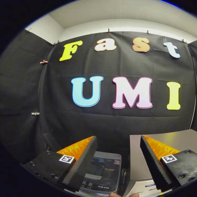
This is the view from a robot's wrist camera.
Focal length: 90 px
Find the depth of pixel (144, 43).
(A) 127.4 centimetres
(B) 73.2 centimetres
(B) 73.2 centimetres
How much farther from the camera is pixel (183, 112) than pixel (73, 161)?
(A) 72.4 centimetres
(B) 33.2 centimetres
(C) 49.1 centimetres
(C) 49.1 centimetres
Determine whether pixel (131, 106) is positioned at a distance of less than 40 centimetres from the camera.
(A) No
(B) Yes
(A) No
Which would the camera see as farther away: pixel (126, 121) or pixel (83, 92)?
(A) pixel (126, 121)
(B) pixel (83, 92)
(B) pixel (83, 92)
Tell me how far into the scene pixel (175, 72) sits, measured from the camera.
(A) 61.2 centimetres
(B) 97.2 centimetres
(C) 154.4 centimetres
(A) 61.2 centimetres
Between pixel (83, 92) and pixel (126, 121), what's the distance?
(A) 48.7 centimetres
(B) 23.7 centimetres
(A) 48.7 centimetres
